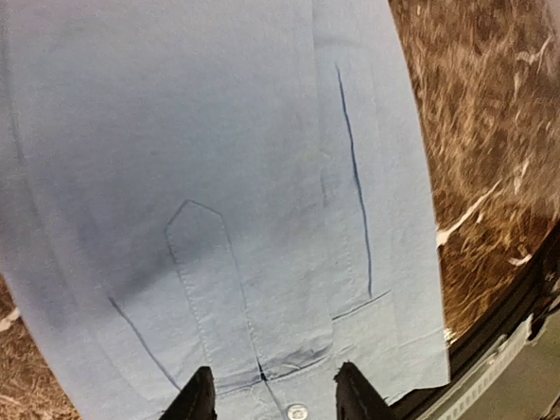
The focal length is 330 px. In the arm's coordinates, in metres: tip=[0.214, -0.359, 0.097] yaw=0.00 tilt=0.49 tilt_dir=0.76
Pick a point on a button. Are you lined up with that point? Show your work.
Button: at (296, 413)
Where the gripper would land: (224, 302)
Gap right in the picture ~ 0.042 m
Gap up in the picture ~ -0.090 m
Picture right, in the arm's axes = (cos(yaw), sin(yaw)) = (cos(0.00), sin(0.00)) = (1.000, 0.000)
Picture up, in the arm's axes = (-sin(yaw), cos(yaw)) = (0.000, 1.000)
Move = gap right * picture right + gap up * picture up = 0.042 * (1.000, 0.000) + (-0.090) * (0.000, 1.000) = (0.042, -0.090) m
New position = tip + move = (0.214, -0.359) + (0.042, -0.090) = (0.256, -0.449) m
Distance to move = sqrt(0.042**2 + (-0.090)**2) = 0.099 m
Lined up (within 0.02 m)? 0.099 >= 0.02, so no
